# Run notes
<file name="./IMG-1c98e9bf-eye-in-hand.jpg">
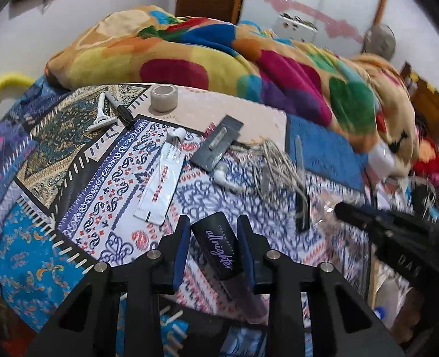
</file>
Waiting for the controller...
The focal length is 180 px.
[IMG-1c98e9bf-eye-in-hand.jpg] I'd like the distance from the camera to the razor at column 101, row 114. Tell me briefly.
I'd say 18.1 centimeters.
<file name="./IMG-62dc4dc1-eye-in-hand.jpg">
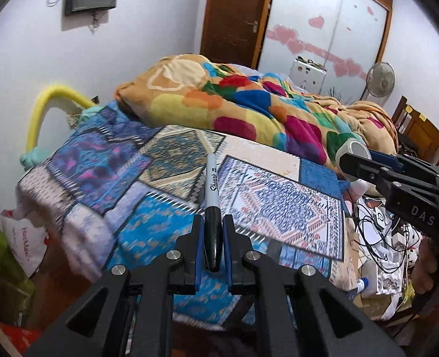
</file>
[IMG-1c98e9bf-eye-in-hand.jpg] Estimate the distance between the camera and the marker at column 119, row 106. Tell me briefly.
I'd say 19.6 centimeters.
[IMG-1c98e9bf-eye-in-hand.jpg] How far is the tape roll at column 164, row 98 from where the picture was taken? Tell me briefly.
19.6 centimeters, roughly.
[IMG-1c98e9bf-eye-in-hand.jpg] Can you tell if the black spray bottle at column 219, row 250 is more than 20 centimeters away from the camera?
no
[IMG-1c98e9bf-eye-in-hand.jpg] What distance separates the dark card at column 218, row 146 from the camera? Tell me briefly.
The depth is 18.1 centimeters.
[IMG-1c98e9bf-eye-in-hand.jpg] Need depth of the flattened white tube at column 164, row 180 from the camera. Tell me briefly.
15.5 centimeters or so.
